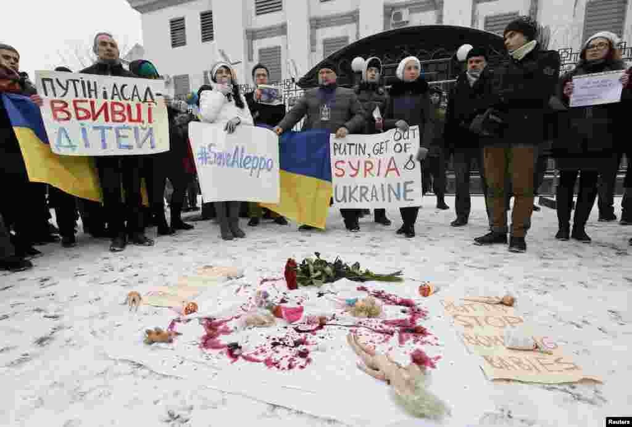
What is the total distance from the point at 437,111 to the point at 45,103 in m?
4.99

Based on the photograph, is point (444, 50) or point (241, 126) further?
point (444, 50)

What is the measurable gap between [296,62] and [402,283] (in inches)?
558

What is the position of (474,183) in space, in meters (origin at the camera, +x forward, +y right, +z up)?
(7.66, 3.63, 0.69)

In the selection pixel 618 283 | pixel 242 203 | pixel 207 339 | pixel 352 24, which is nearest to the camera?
pixel 207 339

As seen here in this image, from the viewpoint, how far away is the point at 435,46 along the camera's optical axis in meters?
9.87

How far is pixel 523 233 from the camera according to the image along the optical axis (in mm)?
3029

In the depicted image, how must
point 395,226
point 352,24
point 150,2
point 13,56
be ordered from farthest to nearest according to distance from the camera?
point 150,2
point 352,24
point 395,226
point 13,56

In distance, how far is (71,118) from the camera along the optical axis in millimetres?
3072

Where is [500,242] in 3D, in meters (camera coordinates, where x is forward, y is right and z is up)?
(3.34, 1.84, -0.29)

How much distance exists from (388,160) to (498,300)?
2142mm

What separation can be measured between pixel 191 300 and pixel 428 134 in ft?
9.76

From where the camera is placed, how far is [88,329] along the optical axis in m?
1.73

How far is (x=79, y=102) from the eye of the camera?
3.11 metres

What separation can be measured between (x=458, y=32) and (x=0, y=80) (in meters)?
10.0

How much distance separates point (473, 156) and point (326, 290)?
3001mm

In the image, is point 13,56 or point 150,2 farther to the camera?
point 150,2

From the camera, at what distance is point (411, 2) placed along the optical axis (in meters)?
12.8

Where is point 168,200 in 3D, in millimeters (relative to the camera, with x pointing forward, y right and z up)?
(6703, -2957, 254)

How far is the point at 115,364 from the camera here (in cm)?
141

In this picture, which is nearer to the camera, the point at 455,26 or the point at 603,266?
the point at 603,266

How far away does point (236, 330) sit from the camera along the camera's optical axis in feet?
5.39

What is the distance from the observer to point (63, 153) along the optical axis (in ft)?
9.88
